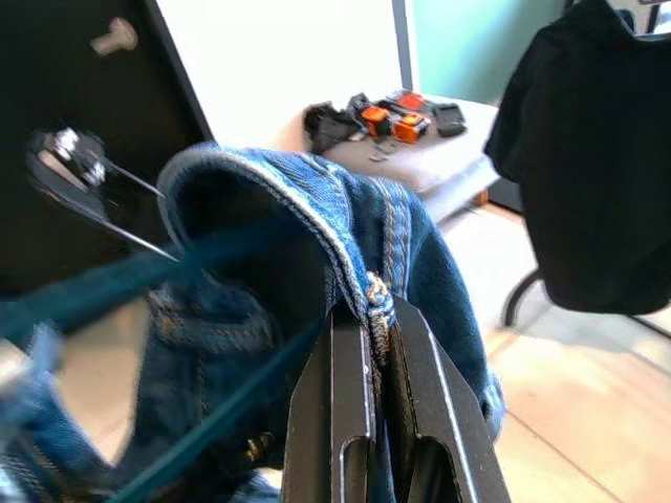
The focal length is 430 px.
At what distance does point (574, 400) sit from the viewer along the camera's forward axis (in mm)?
933

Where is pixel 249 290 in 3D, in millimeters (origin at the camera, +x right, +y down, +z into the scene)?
(-29, 15, 140)

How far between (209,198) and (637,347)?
1.174 meters

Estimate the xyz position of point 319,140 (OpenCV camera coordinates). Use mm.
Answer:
(-52, -333, 1337)

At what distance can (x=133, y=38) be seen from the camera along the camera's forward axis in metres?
1.128

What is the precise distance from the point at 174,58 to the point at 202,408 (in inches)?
47.19

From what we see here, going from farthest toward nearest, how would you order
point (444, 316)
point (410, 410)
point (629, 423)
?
point (629, 423) → point (444, 316) → point (410, 410)

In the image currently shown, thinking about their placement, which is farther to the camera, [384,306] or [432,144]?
[432,144]

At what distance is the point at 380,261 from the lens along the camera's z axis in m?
0.121

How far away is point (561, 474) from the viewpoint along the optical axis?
843 millimetres

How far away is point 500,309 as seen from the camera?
1.155 metres

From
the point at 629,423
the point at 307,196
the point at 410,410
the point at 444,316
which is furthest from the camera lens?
the point at 629,423

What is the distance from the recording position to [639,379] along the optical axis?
3.074 ft

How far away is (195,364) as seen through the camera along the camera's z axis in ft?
0.530

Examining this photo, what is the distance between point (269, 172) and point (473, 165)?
121.5 centimetres

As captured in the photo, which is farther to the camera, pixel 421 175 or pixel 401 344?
pixel 421 175

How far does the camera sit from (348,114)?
1345 millimetres

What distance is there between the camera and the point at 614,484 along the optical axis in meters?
0.814

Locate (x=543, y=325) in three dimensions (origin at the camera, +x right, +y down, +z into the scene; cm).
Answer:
(53.8, 20.5, 109.1)

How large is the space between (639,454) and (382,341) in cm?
103.7

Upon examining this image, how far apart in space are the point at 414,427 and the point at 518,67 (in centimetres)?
78.8

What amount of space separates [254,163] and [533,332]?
3.740 ft

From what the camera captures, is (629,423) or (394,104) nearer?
(629,423)
